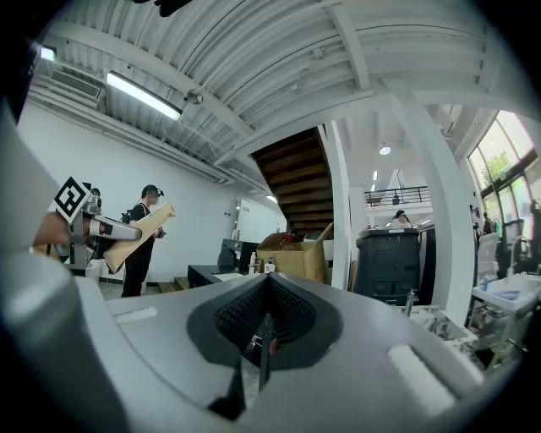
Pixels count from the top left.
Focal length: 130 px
How far off is the surface at (x=379, y=213) from whoever took this picture? Report lengths in centimetres.
468
Check: the surface at (x=260, y=118) nearer than 240cm to camera? Return a boolean.
true
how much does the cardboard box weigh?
I can't tell its weight from a photo.
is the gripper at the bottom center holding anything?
No, I don't see anything held between its black fingers.
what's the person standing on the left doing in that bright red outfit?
The outfit is black, not red.
Estimate the camera's range to the surface at (x=379, y=244). Report lengths in centimetres.
86
Distance of the spot at (x=152, y=224) from the lens? Report lengths in centimetres.
22
